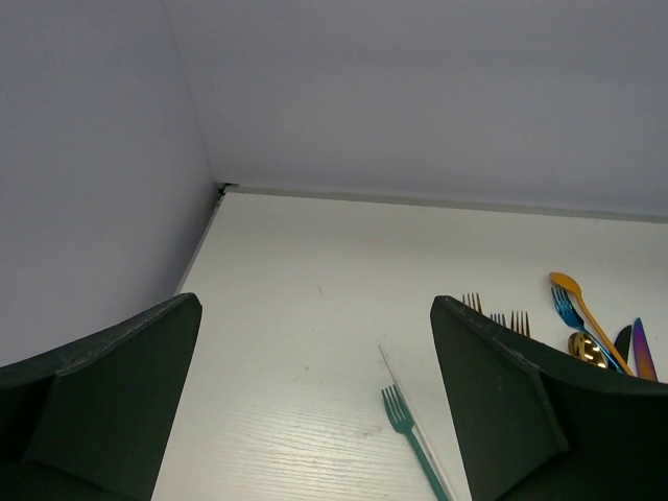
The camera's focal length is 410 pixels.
depth at point (x=55, y=143) ... 38 centimetres.
nearer item, point (x=311, y=304) vs point (x=408, y=411) ... Point (x=408, y=411).
point (x=570, y=127) z-depth ... 58 centimetres.
point (x=263, y=383)-point (x=506, y=267) closer to camera ... Point (x=263, y=383).
point (x=63, y=239) distance to camera ... 40 centimetres.
